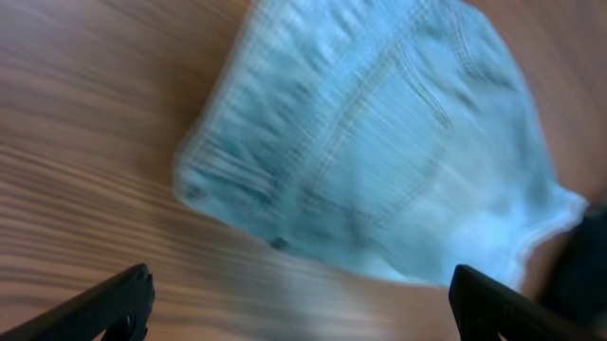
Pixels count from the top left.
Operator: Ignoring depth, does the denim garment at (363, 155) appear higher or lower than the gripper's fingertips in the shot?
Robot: Higher.
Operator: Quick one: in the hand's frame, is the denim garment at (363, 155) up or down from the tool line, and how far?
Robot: 26 millimeters down.
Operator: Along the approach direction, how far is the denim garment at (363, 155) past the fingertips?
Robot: 159 millimeters.
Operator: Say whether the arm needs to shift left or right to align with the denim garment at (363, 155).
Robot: Right.
